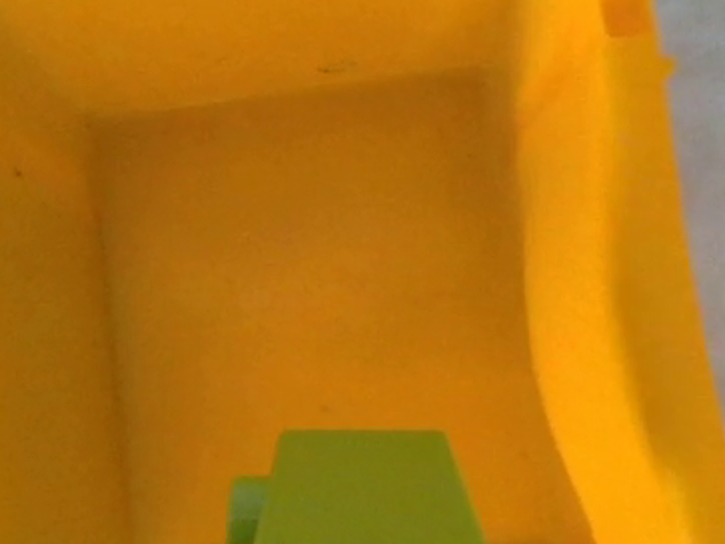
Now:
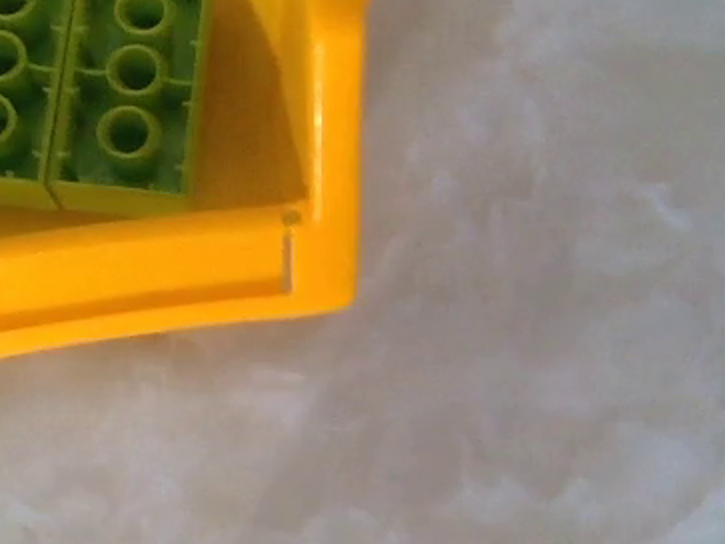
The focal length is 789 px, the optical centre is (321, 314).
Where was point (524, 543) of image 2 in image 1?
out of view
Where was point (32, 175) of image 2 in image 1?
out of view
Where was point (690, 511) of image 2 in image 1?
out of view
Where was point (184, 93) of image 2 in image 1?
out of view
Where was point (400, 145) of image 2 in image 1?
out of view
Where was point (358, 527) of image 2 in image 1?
out of view
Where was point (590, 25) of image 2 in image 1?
out of view
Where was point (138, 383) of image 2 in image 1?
out of view
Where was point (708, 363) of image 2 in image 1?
out of view
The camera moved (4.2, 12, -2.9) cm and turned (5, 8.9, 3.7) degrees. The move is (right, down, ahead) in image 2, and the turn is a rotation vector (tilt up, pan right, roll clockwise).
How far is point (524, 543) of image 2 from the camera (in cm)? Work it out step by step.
Same point in image 1: out of view, so can't triangulate
Estimated depth ≈ 20.2 cm
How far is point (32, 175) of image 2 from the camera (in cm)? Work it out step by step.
Same point in image 1: out of view, so can't triangulate
Estimated depth ≈ 18.5 cm
